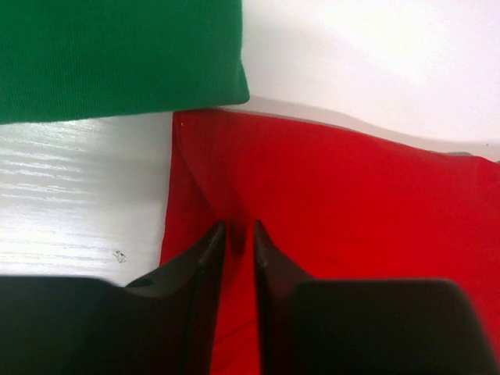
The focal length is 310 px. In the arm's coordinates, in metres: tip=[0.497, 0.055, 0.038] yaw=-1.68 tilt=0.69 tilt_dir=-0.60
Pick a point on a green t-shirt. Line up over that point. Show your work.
Green t-shirt: at (116, 55)
Going straight down, the gripper lands at: (227, 213)
Error right in the image ≈ -0.045 m
Error up in the image ≈ 0.074 m
Image right, in the arm's axes = (cos(yaw), sin(yaw)) = (cos(-1.68), sin(-1.68)) = (-0.109, -0.994)
Image up, in the arm's axes = (-sin(yaw), cos(yaw)) = (0.994, -0.109)
Move = error right × image right + error up × image up = -0.045 × (-0.109, -0.994) + 0.074 × (0.994, -0.109) = (0.078, 0.037) m
New position = tip + move = (0.497, 0.055) + (0.078, 0.037) = (0.575, 0.092) m
Length of the move = √(0.078² + 0.037²) = 0.086 m
Lined up before the move (within 0.02 m)? 0.086 ≥ 0.02, so no
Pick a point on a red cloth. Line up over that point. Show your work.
Red cloth: at (351, 203)
Going straight down, the gripper lands at: (227, 213)
Error right in the image ≈ 0.081 m
Error up in the image ≈ -0.004 m
Image right, in the arm's axes = (cos(yaw), sin(yaw)) = (cos(-1.68), sin(-1.68)) = (-0.109, -0.994)
Image up, in the arm's axes = (-sin(yaw), cos(yaw)) = (0.994, -0.109)
Move = error right × image right + error up × image up = 0.081 × (-0.109, -0.994) + (-0.004) × (0.994, -0.109) = (-0.013, -0.080) m
New position = tip + move = (0.497, 0.055) + (-0.013, -0.080) = (0.484, -0.025) m
Length of the move = √((-0.013)² + (-0.080)²) = 0.081 m
Lined up before the move (within 0.02 m)? 0.081 ≥ 0.02, so no
